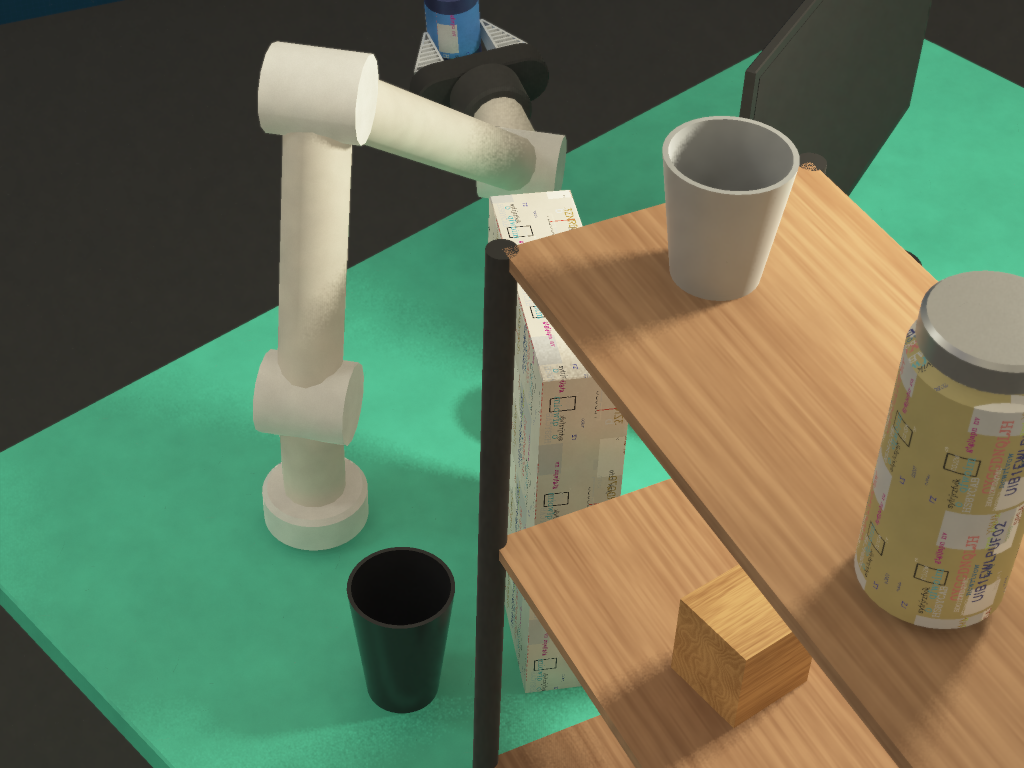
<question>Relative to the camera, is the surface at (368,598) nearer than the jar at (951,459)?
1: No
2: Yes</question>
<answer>1</answer>
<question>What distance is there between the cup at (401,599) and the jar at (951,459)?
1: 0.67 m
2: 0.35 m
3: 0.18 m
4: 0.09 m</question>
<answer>1</answer>
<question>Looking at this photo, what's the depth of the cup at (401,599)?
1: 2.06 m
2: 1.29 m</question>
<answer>2</answer>
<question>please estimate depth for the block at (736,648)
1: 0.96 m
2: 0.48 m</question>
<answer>1</answer>
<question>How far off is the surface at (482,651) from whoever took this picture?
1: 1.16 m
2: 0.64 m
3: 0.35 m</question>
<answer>1</answer>
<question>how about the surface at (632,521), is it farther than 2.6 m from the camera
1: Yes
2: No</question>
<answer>2</answer>
